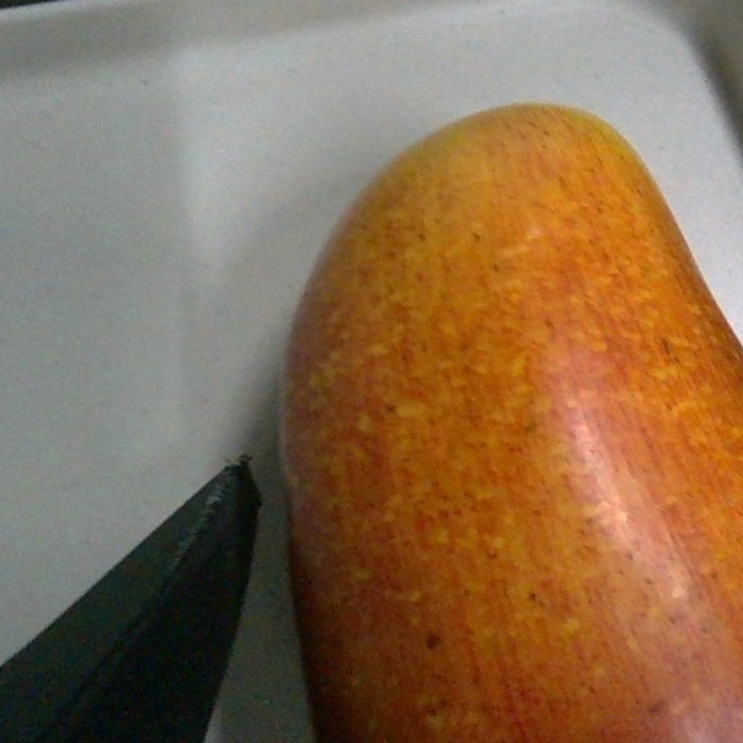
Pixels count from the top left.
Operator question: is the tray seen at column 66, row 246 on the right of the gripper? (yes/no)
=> no
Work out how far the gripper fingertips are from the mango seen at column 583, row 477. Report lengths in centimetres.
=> 3.9
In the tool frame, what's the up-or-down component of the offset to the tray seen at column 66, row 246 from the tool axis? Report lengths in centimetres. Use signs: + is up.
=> 2.1
